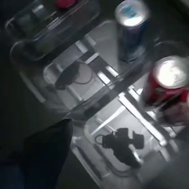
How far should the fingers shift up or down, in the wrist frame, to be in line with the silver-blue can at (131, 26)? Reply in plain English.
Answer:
6.5 cm up.
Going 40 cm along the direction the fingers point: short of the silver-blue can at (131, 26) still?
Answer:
Nope
